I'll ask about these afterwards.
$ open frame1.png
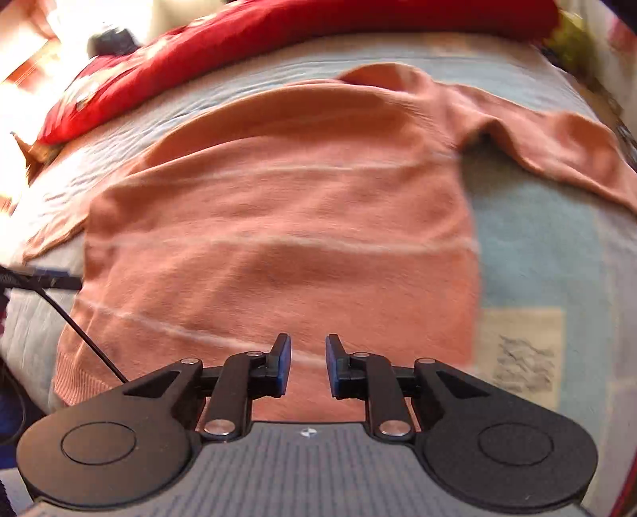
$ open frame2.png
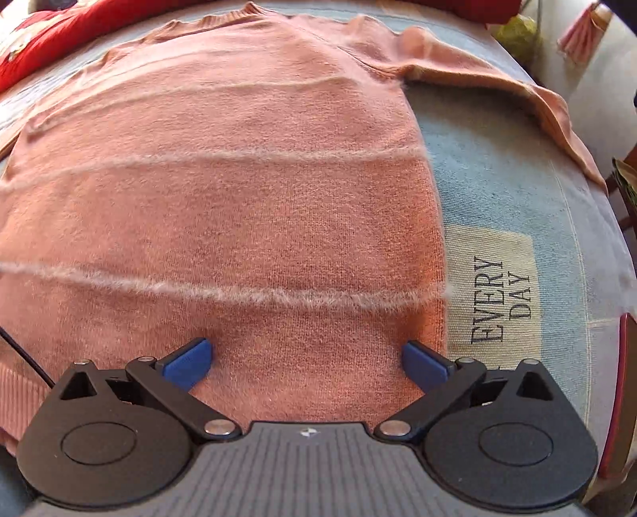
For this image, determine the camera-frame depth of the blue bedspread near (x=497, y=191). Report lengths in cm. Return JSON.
{"result_cm": 19.1}
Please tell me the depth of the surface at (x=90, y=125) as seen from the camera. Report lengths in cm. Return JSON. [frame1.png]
{"result_cm": 71.2}
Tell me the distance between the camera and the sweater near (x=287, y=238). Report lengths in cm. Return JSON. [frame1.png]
{"result_cm": 24.7}
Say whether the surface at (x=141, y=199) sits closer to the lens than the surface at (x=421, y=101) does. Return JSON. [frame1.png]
{"result": false}
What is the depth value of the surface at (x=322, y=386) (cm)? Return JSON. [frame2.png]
{"result_cm": 13.6}
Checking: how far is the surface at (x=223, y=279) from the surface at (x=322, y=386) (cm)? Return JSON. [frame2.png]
{"result_cm": 7.8}
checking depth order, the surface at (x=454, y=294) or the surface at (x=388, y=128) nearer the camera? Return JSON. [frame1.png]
{"result": "surface at (x=454, y=294)"}
